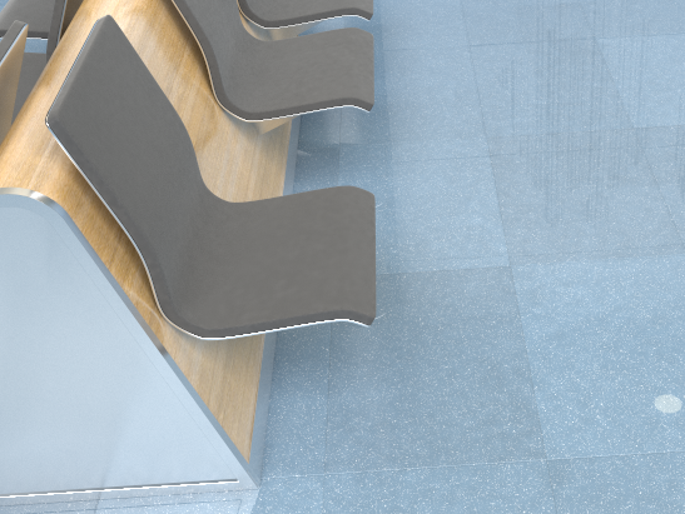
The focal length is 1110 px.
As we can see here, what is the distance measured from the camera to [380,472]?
2483 mm

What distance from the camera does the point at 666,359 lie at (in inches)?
106

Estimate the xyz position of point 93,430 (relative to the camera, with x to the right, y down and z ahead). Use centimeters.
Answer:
(-52, 36, 239)

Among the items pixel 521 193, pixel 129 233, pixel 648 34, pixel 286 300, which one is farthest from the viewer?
pixel 648 34

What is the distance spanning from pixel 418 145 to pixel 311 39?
0.51 meters

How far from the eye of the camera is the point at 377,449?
254 cm

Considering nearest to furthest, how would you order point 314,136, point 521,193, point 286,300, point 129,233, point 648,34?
point 129,233
point 286,300
point 521,193
point 314,136
point 648,34

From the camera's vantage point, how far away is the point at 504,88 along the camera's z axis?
3950 millimetres

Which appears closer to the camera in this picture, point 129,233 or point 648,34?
point 129,233

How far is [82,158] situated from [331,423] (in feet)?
2.95

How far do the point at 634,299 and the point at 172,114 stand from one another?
1.28 metres

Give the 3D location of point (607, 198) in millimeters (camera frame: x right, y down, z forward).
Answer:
(800, -177, 3298)

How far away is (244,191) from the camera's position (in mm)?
3075

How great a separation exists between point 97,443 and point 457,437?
790 mm

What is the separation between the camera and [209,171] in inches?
113

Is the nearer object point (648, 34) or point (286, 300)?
point (286, 300)

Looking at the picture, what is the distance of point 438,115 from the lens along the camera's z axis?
12.5 ft

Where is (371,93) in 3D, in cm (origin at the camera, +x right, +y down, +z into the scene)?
(8, -47, 315)

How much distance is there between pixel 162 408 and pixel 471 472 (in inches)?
26.9

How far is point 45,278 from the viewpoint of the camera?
2166mm

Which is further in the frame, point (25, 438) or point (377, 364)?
point (377, 364)

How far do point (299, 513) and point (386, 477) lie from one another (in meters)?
0.21

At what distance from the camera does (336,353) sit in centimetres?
283
